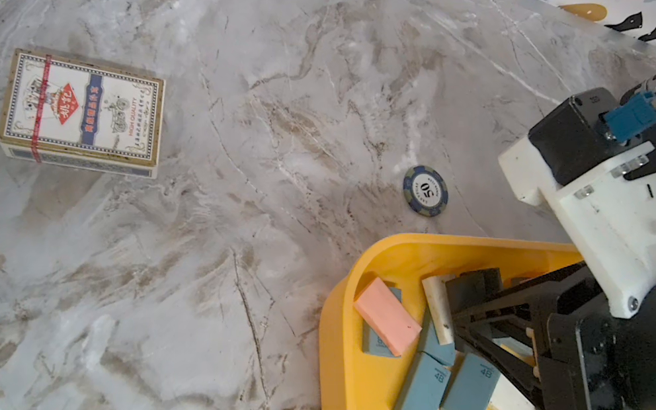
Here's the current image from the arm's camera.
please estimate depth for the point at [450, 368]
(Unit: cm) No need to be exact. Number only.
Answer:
32
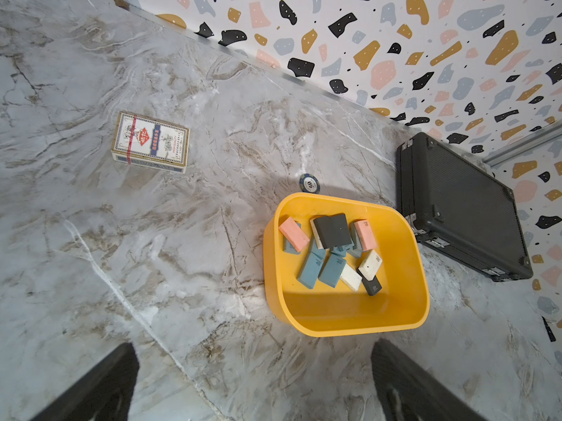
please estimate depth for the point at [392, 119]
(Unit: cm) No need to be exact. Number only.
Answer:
65
